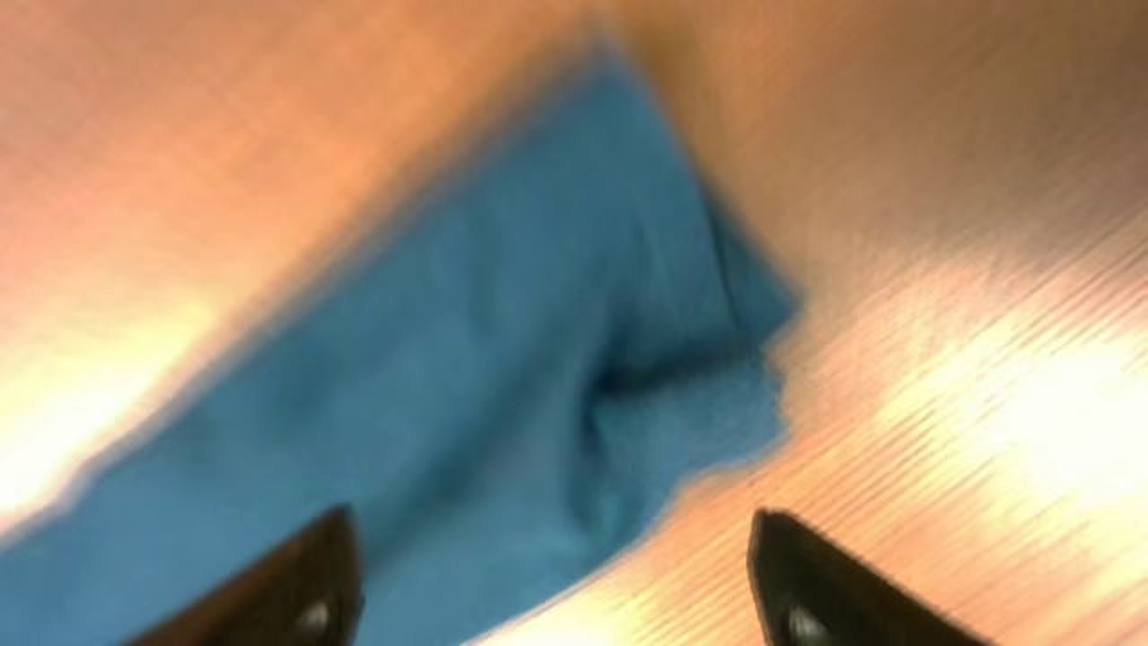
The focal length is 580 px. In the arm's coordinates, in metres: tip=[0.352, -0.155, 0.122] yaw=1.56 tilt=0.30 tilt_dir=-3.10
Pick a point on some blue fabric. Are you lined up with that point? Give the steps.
Blue fabric: at (515, 375)
Spot straight below the gripper: (574, 372)
Gap right in the picture ~ -0.022 m
Gap up in the picture ~ -0.002 m
Picture right, in the arm's axes = (cos(yaw), sin(yaw)) = (cos(1.56), sin(1.56)) = (0.011, 1.000)
Picture up, in the arm's axes = (-sin(yaw), cos(yaw)) = (-1.000, 0.011)
Move = gap right * picture right + gap up * picture up = -0.022 * (0.011, 1.000) + (-0.002) * (-1.000, 0.011) = (0.002, -0.022) m
New position = tip + move = (0.352, -0.155) + (0.002, -0.022) = (0.354, -0.177) m
Distance to move = sqrt(0.002**2 + (-0.022)**2) = 0.022 m
Lined up (within 0.02 m)? 0.022 >= 0.02, so no
